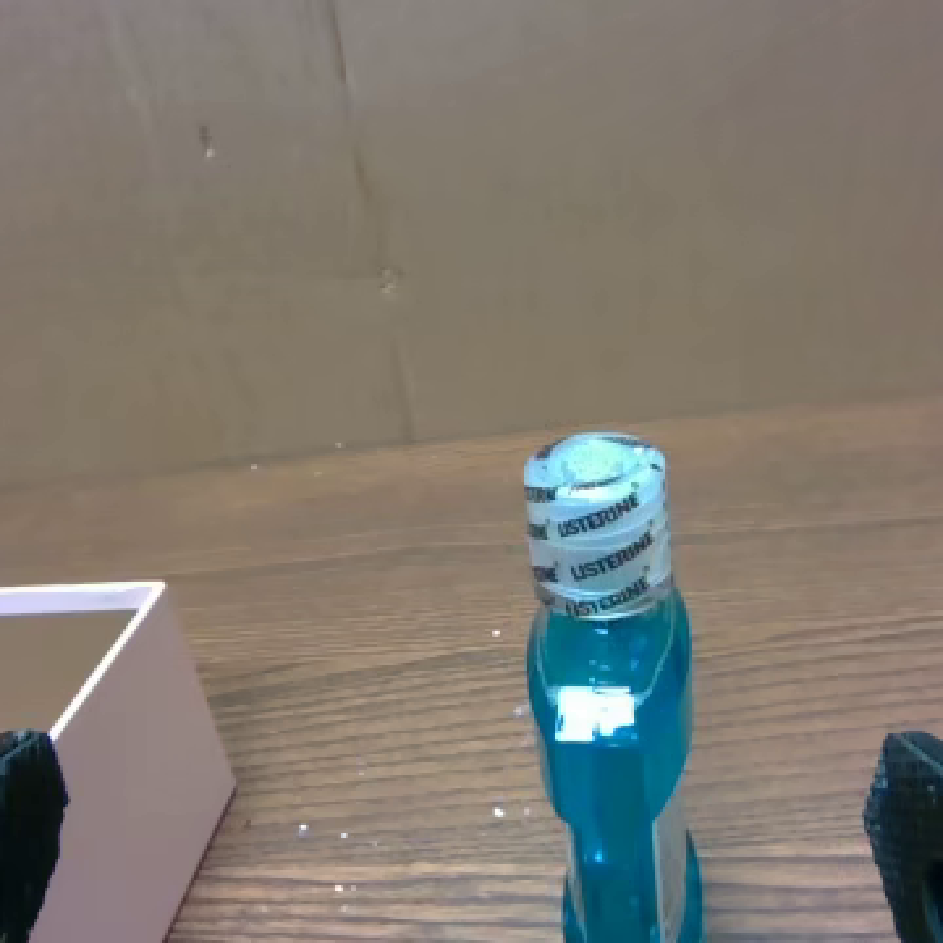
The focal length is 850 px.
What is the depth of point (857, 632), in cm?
38.1
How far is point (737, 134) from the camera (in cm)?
52.5
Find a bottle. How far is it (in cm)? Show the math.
Position in the image: (609, 653)
Endpoints: (531, 692), (690, 685)
Apparent size = √((690 - 531)² + (692 - 685)²) = 159 px
Real size ≈ 3.7 cm
Depth = focal length · real size / apparent size = 850 · 3.7 / 159 = 19.8 cm
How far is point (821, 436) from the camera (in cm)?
55.6
